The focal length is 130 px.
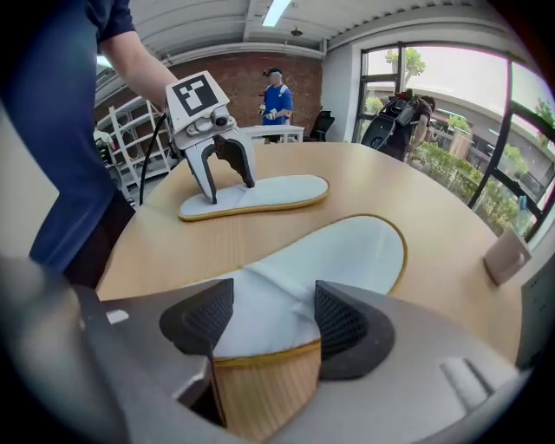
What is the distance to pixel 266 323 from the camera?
0.261 feet

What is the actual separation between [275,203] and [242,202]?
0.171 ft

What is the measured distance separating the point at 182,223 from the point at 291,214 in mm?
171

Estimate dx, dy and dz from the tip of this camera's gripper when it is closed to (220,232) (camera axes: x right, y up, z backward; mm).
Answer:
(-66, 32, -58)

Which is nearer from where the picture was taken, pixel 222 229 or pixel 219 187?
pixel 222 229

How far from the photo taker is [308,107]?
2.714 metres

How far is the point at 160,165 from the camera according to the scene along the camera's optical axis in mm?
2246

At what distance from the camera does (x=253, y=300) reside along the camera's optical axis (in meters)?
0.093

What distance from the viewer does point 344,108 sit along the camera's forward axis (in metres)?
2.089

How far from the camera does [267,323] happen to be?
0.080 meters

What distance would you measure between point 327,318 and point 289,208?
15.1 cm

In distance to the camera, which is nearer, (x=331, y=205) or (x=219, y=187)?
(x=331, y=205)

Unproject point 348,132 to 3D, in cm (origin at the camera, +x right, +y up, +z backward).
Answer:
(158.6, 184.9, -235.0)

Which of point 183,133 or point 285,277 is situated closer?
point 285,277

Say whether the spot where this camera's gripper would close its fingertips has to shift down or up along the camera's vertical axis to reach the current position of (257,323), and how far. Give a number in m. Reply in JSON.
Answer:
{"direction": "down", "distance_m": 0.025}

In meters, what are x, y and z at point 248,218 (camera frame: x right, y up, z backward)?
(-0.039, -0.002, -0.185)

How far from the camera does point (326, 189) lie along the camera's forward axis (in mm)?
219

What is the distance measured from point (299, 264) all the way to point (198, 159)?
0.649 feet

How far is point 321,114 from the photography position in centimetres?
234.8

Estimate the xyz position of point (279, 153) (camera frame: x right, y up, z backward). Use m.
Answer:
(0.015, 0.235, -0.453)

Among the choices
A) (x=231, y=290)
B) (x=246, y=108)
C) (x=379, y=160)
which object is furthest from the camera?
(x=246, y=108)

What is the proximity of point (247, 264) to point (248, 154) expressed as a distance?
0.574 feet

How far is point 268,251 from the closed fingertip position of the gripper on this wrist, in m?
0.039

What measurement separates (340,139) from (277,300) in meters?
3.381

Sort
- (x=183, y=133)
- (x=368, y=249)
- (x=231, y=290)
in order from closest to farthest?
(x=231, y=290), (x=368, y=249), (x=183, y=133)

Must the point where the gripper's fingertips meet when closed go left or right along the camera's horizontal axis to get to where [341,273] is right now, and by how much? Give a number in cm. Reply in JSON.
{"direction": "right", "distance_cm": 6.4}

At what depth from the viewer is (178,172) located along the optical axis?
368 mm
